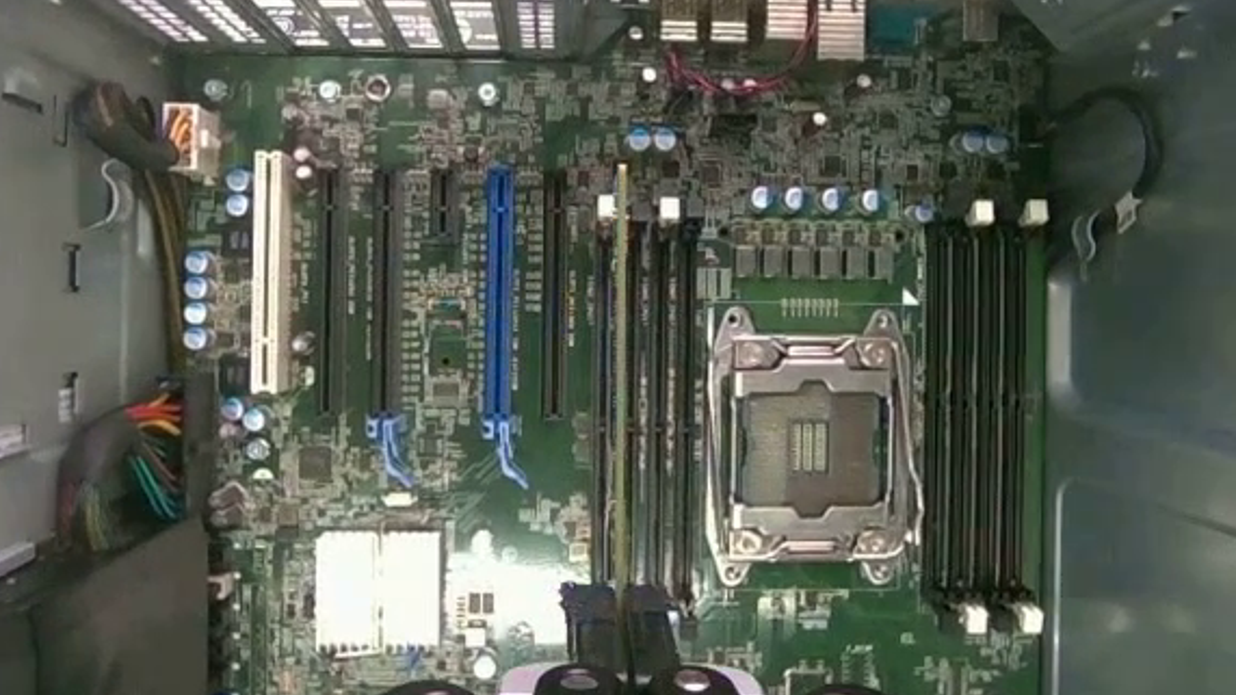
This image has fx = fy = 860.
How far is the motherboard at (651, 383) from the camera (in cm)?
32.1
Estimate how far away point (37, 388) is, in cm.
23.8
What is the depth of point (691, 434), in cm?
31.6
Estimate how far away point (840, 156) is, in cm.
32.1
